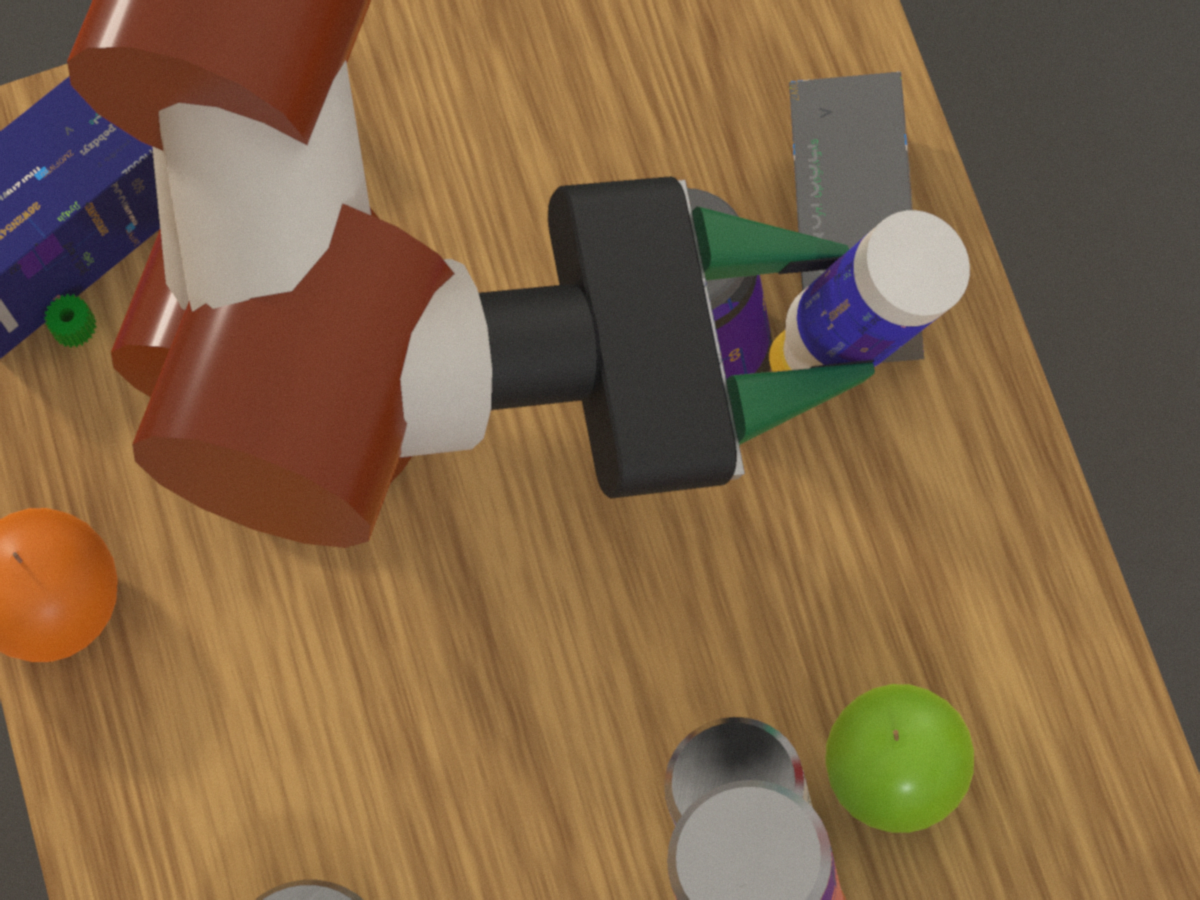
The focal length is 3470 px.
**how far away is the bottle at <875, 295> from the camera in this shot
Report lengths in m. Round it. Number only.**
1.4

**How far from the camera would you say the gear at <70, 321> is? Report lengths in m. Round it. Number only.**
1.9

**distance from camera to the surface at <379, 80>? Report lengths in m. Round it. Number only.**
1.9

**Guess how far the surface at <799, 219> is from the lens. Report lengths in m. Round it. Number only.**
1.8

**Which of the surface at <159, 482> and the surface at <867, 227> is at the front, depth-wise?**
surface at <159, 482>

